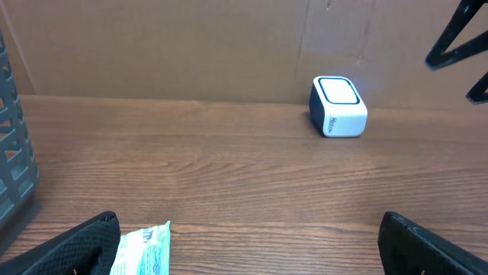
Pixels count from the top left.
L/R of the green packet w.r.t. gripper: left
the green packet vertical displacement from gripper boresight, wrist camera (centimetres): down 12.4
